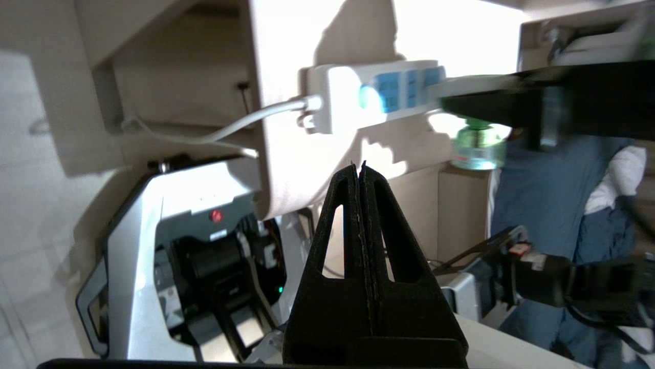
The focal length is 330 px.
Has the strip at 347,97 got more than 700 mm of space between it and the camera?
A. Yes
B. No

B

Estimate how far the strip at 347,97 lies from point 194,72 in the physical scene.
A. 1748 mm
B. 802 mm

B

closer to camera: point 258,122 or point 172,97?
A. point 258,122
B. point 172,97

A

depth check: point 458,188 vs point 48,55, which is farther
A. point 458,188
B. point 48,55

A

